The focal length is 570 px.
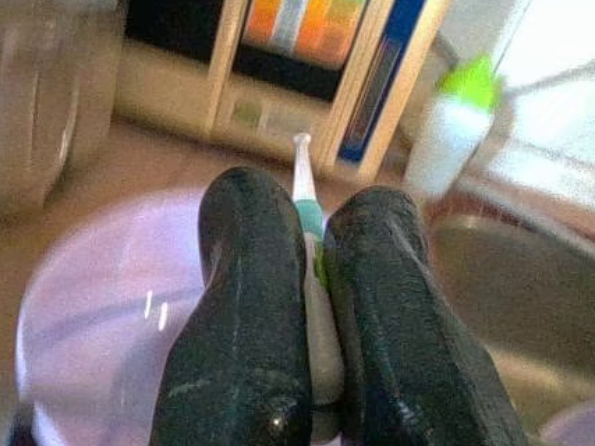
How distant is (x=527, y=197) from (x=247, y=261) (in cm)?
50.7

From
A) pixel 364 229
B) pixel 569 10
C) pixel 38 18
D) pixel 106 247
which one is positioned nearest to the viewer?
pixel 364 229

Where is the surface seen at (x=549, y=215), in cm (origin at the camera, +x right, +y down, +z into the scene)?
(22.5, -0.7, 51.2)

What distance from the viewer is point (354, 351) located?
6.9 cm

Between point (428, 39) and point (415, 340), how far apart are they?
32.2cm

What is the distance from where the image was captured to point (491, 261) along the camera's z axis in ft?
1.598

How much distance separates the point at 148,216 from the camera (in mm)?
214

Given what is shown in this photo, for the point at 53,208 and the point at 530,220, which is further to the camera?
the point at 530,220

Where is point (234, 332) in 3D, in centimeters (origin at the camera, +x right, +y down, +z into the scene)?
(-0.7, 1.2, 6.3)

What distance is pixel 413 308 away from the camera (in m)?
0.068

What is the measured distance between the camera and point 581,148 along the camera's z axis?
1.767ft

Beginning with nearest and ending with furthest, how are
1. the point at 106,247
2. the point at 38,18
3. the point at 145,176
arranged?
the point at 106,247 → the point at 38,18 → the point at 145,176

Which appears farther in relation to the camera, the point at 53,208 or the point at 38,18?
the point at 53,208

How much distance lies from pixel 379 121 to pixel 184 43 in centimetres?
13.8

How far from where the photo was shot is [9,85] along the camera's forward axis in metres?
0.237

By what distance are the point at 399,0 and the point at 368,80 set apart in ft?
0.168

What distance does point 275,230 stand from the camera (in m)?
0.082

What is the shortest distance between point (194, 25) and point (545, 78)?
32.8 cm

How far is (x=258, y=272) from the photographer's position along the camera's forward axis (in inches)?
2.82

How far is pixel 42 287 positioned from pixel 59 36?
13.4cm

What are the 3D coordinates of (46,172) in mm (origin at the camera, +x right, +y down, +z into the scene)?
(-127, -25, 276)

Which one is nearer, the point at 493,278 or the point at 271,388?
the point at 271,388

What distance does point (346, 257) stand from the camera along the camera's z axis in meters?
0.082
